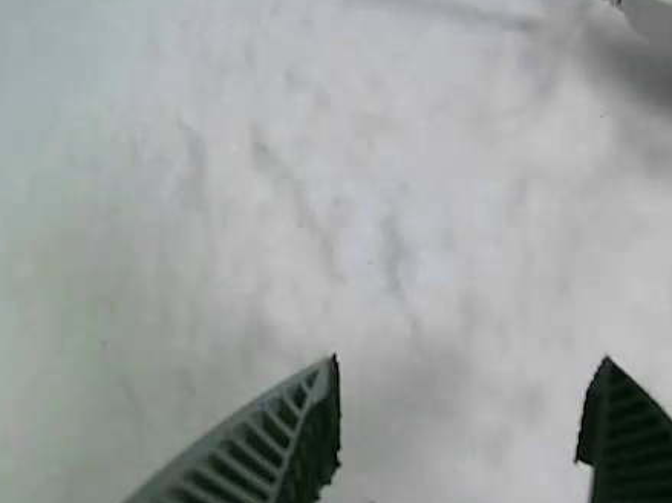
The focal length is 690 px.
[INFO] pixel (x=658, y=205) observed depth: 15 cm
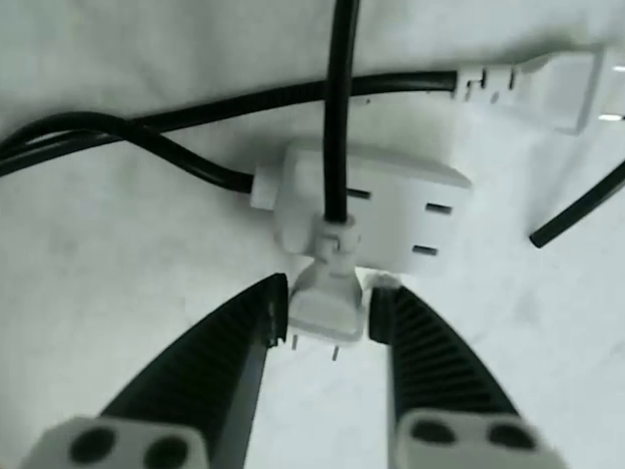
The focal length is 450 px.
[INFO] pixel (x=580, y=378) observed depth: 18 cm
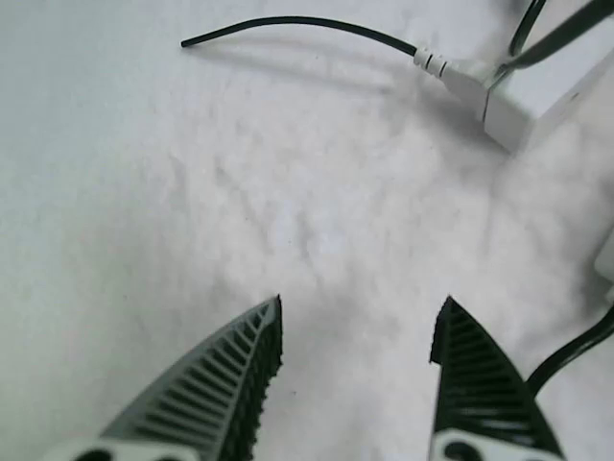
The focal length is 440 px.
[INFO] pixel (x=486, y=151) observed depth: 16 cm
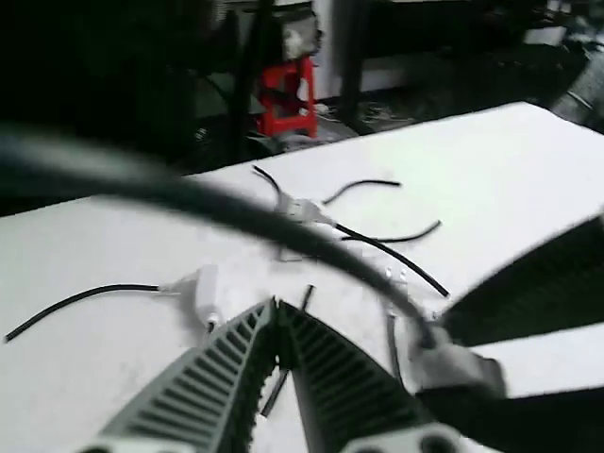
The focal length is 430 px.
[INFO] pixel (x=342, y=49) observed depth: 148 cm
